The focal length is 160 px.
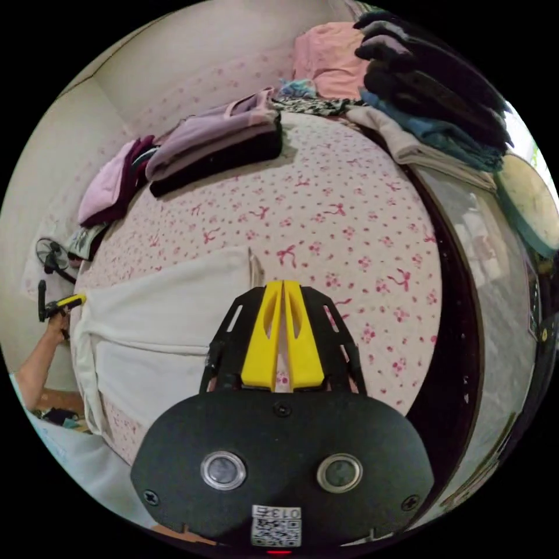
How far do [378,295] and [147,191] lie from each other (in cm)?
66.3

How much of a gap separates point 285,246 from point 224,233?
0.095m

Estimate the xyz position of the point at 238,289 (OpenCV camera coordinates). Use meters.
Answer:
(-0.048, 0.007, 0.179)

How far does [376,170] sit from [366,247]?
0.552ft

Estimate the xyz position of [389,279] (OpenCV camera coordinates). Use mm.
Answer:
(118, -4, 155)

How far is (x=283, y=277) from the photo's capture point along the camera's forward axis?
18.0 cm

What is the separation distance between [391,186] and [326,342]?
264 mm

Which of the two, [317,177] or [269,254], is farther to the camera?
[317,177]

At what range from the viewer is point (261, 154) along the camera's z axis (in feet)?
0.832

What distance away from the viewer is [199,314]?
179 millimetres

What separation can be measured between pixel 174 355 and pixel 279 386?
0.132 meters

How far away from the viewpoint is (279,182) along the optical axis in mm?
235

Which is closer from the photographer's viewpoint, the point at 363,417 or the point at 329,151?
the point at 363,417

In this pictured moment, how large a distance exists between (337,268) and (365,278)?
32 millimetres

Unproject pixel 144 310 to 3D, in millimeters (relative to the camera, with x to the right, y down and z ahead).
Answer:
(-215, 43, 201)

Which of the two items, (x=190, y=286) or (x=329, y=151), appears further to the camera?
(x=329, y=151)

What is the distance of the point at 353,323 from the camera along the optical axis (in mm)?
150

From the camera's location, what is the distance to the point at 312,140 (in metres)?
0.271

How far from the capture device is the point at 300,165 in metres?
0.243

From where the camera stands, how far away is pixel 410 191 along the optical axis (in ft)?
0.608

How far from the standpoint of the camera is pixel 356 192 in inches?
7.92

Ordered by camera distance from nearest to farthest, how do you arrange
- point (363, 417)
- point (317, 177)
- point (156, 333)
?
point (363, 417)
point (156, 333)
point (317, 177)

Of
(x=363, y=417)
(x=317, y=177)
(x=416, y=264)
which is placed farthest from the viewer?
(x=317, y=177)
